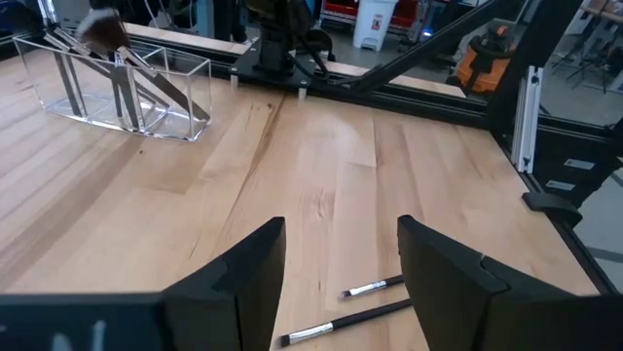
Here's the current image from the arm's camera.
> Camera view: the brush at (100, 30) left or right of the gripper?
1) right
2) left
2
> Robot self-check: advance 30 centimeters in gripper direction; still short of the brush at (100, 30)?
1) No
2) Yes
1
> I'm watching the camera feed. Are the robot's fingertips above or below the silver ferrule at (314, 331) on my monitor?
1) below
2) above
2
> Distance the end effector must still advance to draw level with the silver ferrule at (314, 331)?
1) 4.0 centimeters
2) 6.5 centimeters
2
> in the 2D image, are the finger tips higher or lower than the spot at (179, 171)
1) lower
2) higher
1
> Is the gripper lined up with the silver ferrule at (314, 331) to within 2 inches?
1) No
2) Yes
1
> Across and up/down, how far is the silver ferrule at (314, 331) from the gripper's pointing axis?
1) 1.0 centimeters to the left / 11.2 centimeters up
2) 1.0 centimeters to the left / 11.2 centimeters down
2
